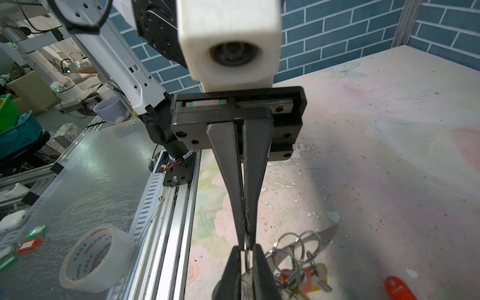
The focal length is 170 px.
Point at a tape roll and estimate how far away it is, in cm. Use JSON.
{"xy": [90, 277], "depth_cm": 25.8}
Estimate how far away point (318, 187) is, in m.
0.312
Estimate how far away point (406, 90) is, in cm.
42.3
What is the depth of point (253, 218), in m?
0.097
